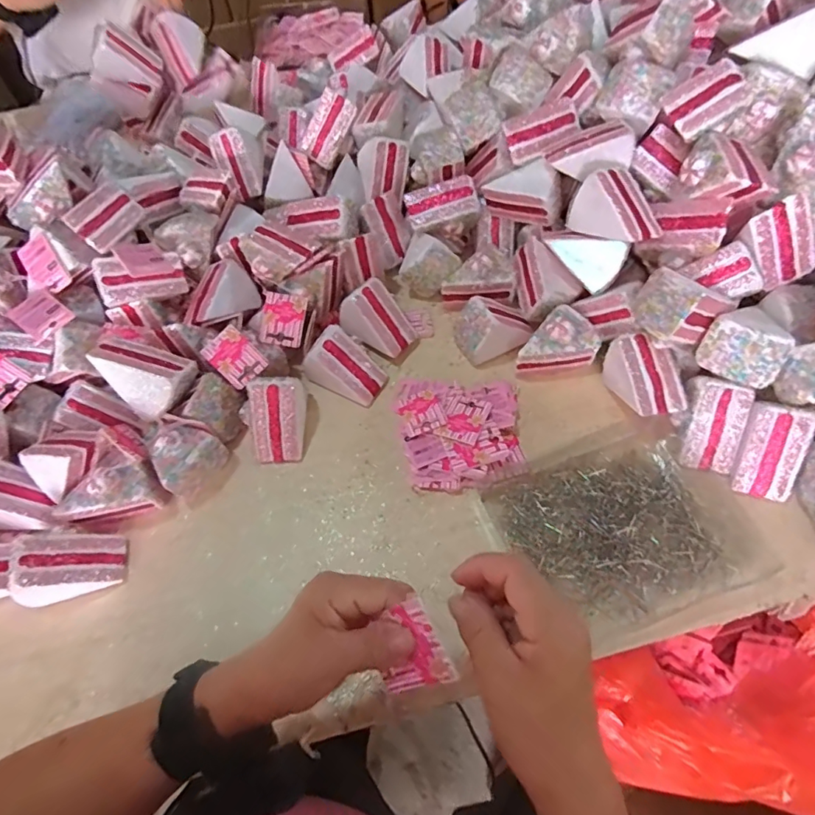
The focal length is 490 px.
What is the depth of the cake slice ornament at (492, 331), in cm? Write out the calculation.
Edges: (463, 355), (517, 309)
Actual size ~ 8.1 cm
Size in the image = sqrt((517 - 463)**2 + (355 - 309)**2) = 71 px
Distance = focal length * actual size / size in the image = 490 * 8.1 / 71 = 55.9 cm
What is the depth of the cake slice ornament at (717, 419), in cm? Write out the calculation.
Edges: (723, 380), (702, 470)
Actual size ~ 9.4 cm
Size in the image = sqrt((723 - 702)**2 + (470 - 380)**2) = 92 px
Distance = focal length * actual size / size in the image = 490 * 9.4 / 92 = 50.1 cm
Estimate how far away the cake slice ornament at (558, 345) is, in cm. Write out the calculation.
Edges: (520, 349), (600, 349)
Actual size ~ 8.9 cm
Size in the image = 600 - 520 = 80 px
Distance = focal length * actual size / size in the image = 490 * 8.9 / 80 = 54.5 cm
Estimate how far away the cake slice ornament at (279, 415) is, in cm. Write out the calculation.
Edges: (276, 377), (276, 463)
Actual size ~ 9.2 cm
Size in the image = 463 - 377 = 86 px
Distance = focal length * actual size / size in the image = 490 * 9.2 / 86 = 52.4 cm
